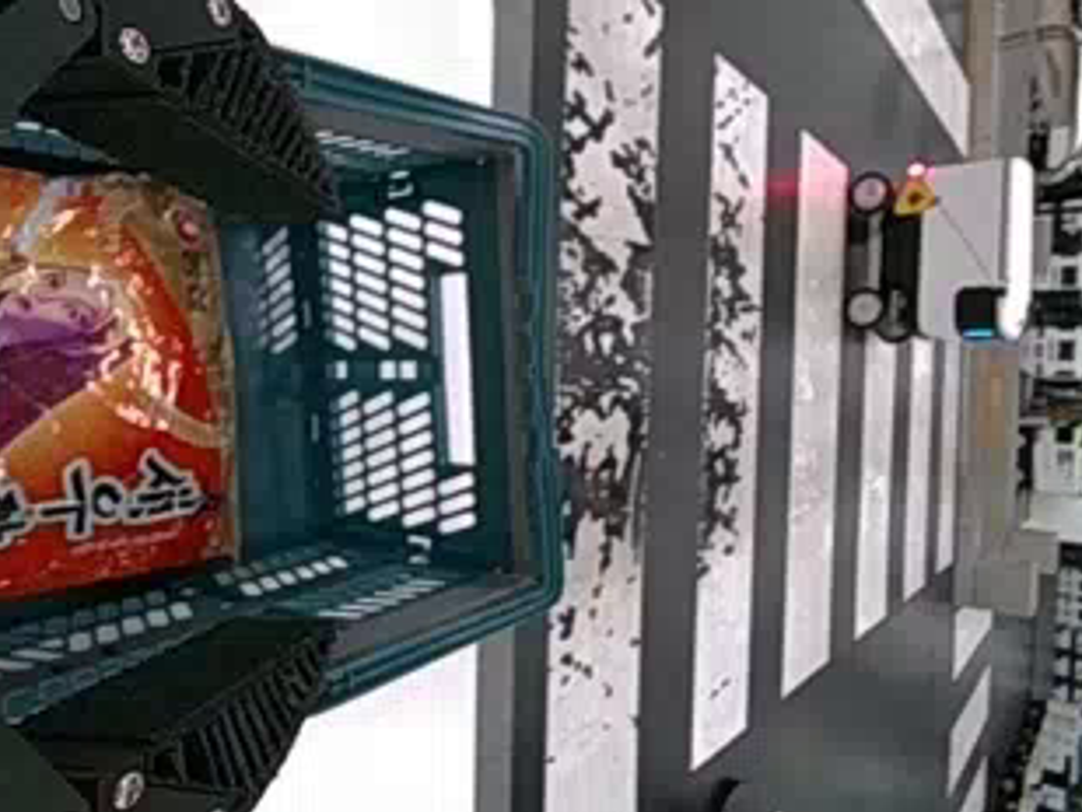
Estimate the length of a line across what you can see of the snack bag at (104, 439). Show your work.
Physical size ≈ 15.4 cm
Edges: (98, 181), (108, 579)
Size in pixels = sqrt((108 - 98)^2 + (579 - 181)^2) = 398 px
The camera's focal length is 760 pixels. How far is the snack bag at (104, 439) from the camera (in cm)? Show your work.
Depth = focal length * physical size / size in pixels = 760 * 15.4 / 398 = 29.4 cm
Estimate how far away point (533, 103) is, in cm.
166.8
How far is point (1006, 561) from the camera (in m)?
5.885
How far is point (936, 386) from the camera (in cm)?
502.4
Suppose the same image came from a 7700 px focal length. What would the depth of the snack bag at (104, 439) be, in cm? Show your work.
Depth = focal length * physical size / size in pixels = 7700 * 15.4 / 398 = 297.9 cm
